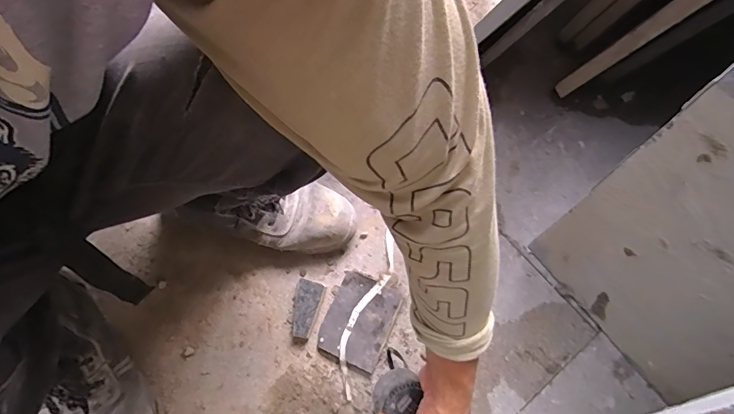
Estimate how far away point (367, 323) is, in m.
0.60
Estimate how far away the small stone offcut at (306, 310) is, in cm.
61.0
